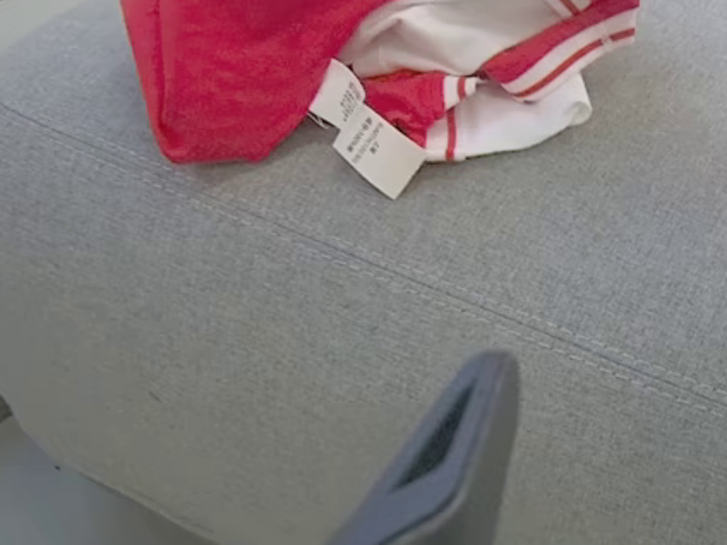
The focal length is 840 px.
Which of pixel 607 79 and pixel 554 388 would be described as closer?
pixel 554 388

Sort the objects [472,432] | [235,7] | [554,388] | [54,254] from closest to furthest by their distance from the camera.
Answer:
[472,432] → [554,388] → [235,7] → [54,254]

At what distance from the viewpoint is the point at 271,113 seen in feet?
1.228

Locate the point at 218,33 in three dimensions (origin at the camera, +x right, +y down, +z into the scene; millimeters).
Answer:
(-52, -92, 365)

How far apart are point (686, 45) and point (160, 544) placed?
475 millimetres

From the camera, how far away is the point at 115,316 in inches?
16.60

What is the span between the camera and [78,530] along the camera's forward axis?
0.641 metres

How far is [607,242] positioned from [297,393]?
0.472 feet

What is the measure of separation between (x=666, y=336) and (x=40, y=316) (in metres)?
0.298

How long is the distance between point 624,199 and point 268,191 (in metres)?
0.147

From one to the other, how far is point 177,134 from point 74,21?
0.138 metres

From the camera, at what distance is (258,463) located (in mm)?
411

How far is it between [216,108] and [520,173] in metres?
0.121

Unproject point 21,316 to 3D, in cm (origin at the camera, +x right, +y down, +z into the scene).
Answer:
(-15.5, 2.2, 46.7)

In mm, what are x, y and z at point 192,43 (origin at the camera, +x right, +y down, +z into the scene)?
(-61, -88, 366)

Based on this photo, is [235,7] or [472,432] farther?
[235,7]

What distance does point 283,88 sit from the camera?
0.372m

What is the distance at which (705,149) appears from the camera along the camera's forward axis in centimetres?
35.7

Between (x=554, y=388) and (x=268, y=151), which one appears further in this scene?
(x=268, y=151)

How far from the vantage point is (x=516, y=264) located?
331 millimetres

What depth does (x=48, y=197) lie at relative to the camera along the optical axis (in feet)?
1.404

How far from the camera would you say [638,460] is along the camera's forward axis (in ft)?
0.974

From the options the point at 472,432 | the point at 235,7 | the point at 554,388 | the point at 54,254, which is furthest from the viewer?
the point at 54,254
